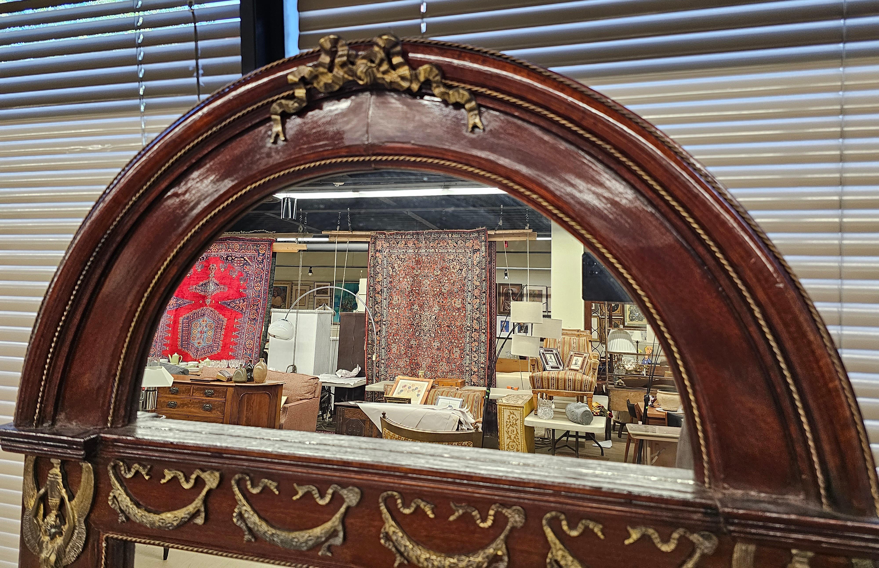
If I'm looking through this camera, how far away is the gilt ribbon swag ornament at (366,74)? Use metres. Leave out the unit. 0.755
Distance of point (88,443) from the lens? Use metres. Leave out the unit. 0.795
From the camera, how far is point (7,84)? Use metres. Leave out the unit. 0.986
